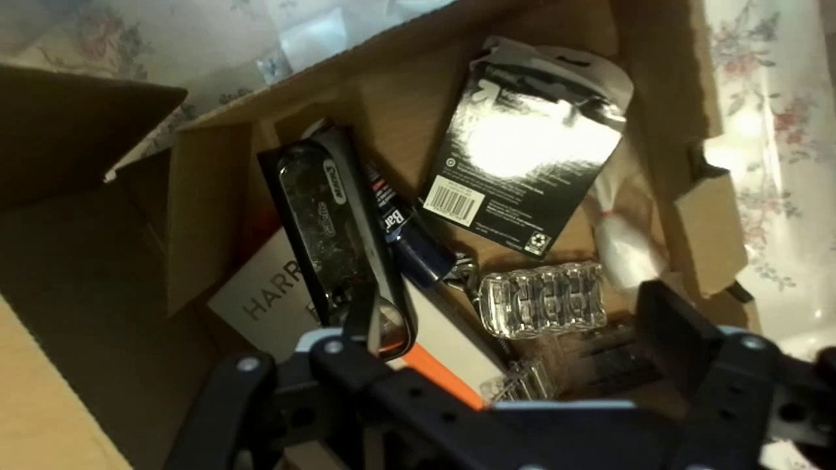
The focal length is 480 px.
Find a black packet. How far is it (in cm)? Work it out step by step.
Pixel: (516, 156)
Opposite edges: (491, 240), (566, 48)
Span in pixels = √((566 - 491)² + (240 - 48)²) = 206 px
Real span ≈ 12.6 cm
Depth = focal length × real span / span in pixels = 480 × 12.6 / 206 = 29.4 cm
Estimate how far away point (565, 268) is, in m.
0.322
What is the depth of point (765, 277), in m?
0.341
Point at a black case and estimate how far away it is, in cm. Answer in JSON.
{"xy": [333, 241], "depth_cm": 28.7}
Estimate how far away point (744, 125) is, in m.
0.312
